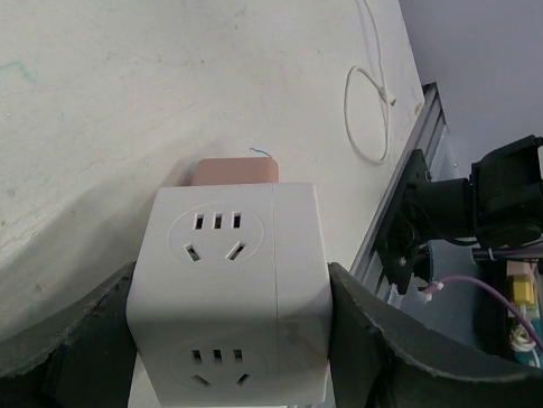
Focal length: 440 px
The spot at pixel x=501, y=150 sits 414 mm from the camera.
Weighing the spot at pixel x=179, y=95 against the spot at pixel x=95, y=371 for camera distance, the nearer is the spot at pixel x=95, y=371.
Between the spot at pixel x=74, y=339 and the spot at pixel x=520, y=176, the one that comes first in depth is the spot at pixel x=74, y=339.
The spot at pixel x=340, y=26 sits 408 mm from the camera.
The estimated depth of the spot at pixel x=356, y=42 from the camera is 439 mm.
